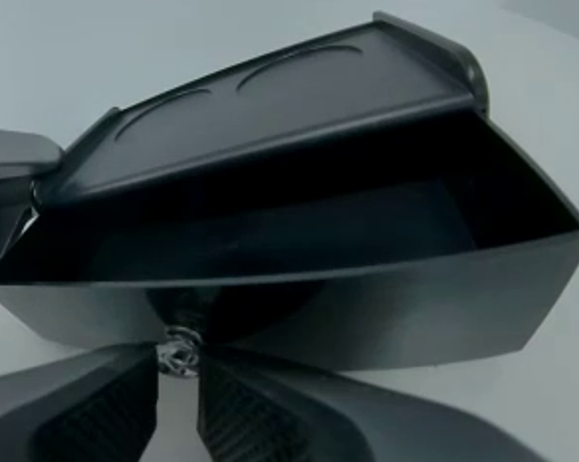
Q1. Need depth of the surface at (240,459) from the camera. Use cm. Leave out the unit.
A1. 8.9

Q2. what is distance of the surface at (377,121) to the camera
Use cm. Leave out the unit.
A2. 11.8

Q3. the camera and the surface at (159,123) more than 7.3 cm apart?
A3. Yes.

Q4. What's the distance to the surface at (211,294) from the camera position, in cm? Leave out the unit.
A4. 10.6

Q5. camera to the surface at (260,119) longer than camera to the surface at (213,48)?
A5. No.

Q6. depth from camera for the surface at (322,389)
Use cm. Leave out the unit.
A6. 8.1

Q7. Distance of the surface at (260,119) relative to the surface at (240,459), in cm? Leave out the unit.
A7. 14.1

